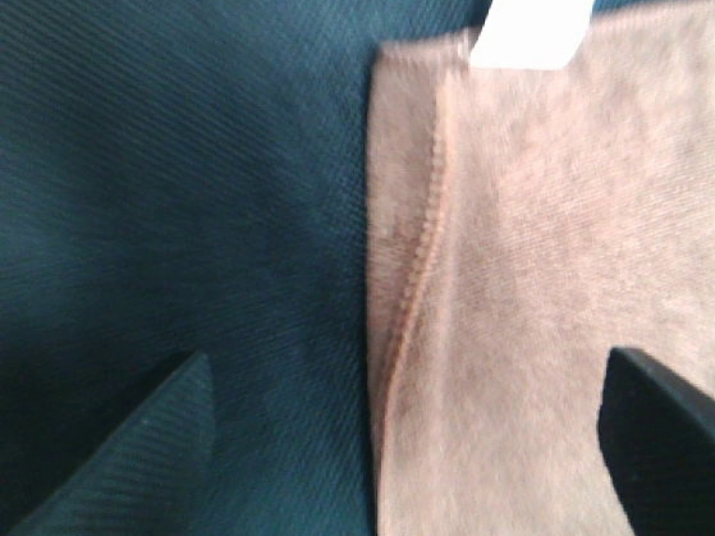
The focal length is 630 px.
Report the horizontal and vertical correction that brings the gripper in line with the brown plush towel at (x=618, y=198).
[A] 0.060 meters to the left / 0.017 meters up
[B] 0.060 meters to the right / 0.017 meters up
B
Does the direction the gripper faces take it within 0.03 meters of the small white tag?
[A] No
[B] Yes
A
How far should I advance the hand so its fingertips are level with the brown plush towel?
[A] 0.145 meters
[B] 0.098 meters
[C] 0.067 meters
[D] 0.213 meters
C
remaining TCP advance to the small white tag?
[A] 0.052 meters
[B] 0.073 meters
B
